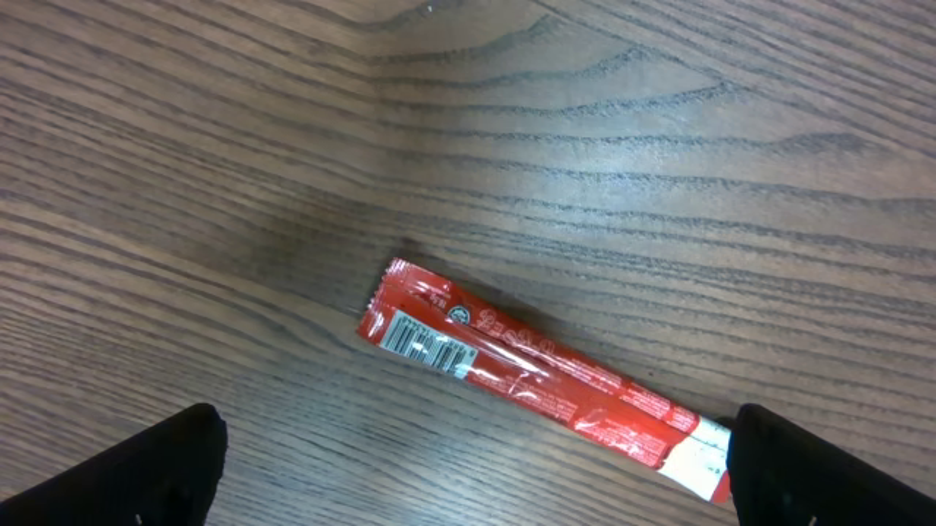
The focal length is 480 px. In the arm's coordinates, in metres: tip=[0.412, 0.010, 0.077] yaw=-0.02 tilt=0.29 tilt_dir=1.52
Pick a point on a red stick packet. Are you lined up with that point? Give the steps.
Red stick packet: pixel (407, 328)
Where the gripper would land: (465, 325)
Gap right in the picture ≈ -0.021 m
Gap up in the picture ≈ -0.001 m
Picture right, in the arm's axes = (cos(yaw), sin(yaw)) = (cos(-0.02), sin(-0.02)) = (1.000, -0.020)
Picture up, in the arm's axes = (-sin(yaw), cos(yaw)) = (0.020, 1.000)
Move = gap right × picture right + gap up × picture up = -0.021 × (1.000, -0.020) + (-0.001) × (0.020, 1.000) = (-0.021, -0.001) m
Target = tip + move = (0.412, 0.010) + (-0.021, -0.001) = (0.391, 0.009) m
Length of the move = √((-0.021)² + (-0.001)²) = 0.021 m
Lined up (within 0.02 m)? 0.021 ≥ 0.02, so no
